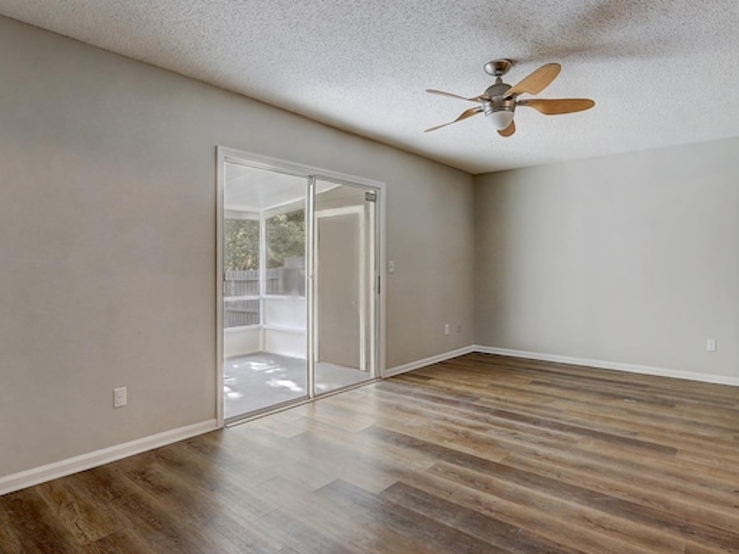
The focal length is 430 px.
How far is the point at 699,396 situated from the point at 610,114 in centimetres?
276

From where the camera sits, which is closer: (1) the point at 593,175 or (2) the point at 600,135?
(2) the point at 600,135

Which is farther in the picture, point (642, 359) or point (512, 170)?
point (512, 170)

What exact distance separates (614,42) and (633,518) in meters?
2.65

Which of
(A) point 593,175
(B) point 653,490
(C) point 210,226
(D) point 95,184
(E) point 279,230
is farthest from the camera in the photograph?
(A) point 593,175

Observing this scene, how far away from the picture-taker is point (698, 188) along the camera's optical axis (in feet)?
14.9

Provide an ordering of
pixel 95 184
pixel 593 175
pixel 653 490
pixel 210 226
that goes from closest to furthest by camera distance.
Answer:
pixel 653 490 → pixel 95 184 → pixel 210 226 → pixel 593 175

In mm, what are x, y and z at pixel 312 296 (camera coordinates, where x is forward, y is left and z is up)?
(4129, 542, -185)

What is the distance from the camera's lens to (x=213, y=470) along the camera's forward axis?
2645mm

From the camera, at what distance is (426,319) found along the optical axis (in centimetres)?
545

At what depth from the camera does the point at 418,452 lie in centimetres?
284

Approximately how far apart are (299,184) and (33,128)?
2.04 meters

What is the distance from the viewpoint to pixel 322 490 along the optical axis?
2381 millimetres

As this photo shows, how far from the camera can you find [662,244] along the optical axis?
4757mm

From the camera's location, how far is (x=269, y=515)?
2140 millimetres

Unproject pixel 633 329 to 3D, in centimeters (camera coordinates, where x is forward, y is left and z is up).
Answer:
(496, -312, -62)

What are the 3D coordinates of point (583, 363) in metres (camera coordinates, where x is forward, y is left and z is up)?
(5.32, -2.70, -1.09)

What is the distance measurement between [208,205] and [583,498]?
3071mm

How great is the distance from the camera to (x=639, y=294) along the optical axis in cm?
493

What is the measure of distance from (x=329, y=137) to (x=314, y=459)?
292 cm

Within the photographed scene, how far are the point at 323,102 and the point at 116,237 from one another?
1884mm

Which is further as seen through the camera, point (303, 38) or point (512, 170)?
point (512, 170)

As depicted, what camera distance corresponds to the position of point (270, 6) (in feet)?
7.50
